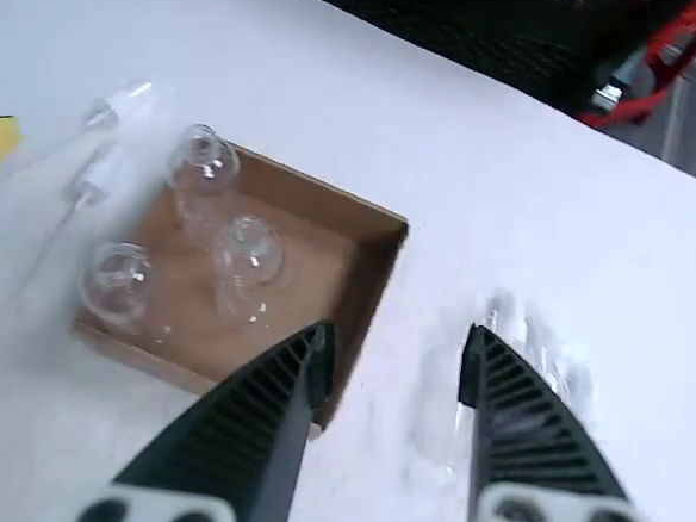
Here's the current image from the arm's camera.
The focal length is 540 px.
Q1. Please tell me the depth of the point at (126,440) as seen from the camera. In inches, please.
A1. The point at (126,440) sits about 13.0 in away.

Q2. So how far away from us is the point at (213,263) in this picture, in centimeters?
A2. About 38.6 cm.

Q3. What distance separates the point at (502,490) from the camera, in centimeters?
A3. Around 7.8 cm.

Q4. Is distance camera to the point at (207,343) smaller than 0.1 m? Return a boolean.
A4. False

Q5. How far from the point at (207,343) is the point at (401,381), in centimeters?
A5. 13.3 cm

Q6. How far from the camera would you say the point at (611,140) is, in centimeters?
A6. Roughly 49.4 cm from the viewpoint.

